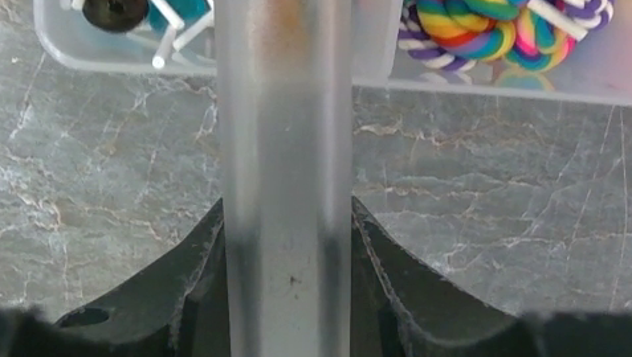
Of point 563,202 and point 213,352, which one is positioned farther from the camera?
point 563,202

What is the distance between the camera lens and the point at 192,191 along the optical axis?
7.25 inches

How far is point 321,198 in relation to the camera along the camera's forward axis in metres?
0.115

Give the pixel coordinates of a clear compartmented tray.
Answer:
(53,23)

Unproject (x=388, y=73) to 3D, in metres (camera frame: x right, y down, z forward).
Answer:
(0.017, -0.024, 0.130)

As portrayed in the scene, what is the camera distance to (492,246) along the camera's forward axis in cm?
21.6

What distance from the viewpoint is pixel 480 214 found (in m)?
0.210

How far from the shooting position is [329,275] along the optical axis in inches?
4.62

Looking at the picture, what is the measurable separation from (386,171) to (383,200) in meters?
0.011

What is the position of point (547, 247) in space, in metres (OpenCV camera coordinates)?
(0.088, 0.026, 0.221)

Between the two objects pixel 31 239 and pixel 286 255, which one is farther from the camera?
pixel 31 239

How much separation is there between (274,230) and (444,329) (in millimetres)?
52

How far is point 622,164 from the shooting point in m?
0.215

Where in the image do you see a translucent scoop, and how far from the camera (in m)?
[284, 128], 0.110 m

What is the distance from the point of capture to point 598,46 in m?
0.151

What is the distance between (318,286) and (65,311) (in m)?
0.113

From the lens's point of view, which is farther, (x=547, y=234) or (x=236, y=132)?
(x=547, y=234)

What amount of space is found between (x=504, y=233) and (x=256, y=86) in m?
0.140

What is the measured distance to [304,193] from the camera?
0.375 ft
